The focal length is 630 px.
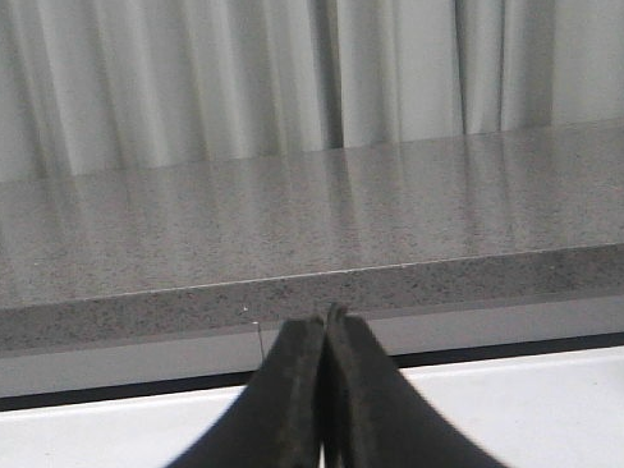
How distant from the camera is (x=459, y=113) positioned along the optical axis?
1.083 m

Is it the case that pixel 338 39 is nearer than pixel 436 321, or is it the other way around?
pixel 436 321

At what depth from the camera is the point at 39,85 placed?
108.3cm

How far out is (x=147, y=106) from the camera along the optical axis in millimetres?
1064

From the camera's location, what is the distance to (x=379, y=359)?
0.333ft

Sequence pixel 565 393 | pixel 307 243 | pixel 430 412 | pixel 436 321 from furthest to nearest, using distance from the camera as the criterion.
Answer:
pixel 307 243 → pixel 436 321 → pixel 565 393 → pixel 430 412

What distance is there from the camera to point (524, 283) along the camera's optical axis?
51.9 centimetres

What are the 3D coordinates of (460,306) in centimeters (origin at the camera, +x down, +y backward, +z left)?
(6.0, -52.6, -12.5)

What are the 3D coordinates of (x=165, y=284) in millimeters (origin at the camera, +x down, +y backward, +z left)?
(43, -534, 124)

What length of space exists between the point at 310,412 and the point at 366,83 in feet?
3.351

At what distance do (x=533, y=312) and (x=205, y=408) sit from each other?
0.285 meters

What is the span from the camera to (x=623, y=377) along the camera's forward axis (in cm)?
49.1

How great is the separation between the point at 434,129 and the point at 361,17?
22.7 centimetres

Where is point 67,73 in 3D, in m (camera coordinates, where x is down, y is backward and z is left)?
(-0.269, -1.055, 0.410)

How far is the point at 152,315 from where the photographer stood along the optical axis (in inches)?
20.83

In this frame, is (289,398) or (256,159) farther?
(256,159)

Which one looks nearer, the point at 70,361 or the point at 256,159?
the point at 70,361

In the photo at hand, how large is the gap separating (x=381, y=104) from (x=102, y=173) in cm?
50.5

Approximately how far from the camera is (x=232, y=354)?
0.542 m

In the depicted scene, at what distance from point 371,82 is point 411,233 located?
0.545 meters

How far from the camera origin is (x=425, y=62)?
1.044 metres

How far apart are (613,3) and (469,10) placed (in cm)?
23.7

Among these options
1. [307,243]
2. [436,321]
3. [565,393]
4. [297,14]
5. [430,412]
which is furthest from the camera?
[297,14]
